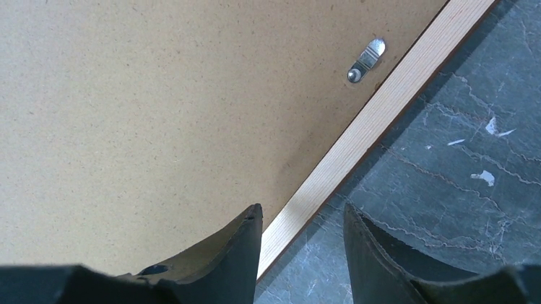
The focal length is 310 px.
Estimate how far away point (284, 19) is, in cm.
16.4
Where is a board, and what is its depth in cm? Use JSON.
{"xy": [180, 94], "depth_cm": 19.1}
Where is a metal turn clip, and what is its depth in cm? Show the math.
Pixel: (364, 61)
Opposite edges: (351, 82), (382, 40)
Size in the image = sqrt((382 - 351)^2 + (82 - 40)^2) = 52 px
Actual size: about 2.5 cm
Distance = focal length * actual size / size in the image = 310 * 2.5 / 52 = 14.9 cm
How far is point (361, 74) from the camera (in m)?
0.157
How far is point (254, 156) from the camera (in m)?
0.184
